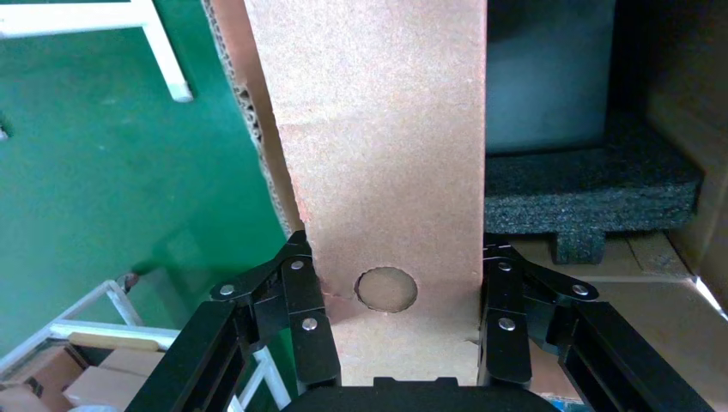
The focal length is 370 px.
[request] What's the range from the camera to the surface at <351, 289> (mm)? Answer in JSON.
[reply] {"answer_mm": 127}
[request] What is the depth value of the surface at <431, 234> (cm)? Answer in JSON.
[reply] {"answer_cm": 11.5}
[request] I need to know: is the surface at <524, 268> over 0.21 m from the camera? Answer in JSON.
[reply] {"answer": false}
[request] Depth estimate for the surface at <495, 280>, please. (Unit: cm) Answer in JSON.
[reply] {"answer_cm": 11.8}
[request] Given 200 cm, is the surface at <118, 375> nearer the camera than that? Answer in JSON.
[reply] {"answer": true}
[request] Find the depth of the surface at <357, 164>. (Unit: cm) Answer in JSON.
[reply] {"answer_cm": 10.7}
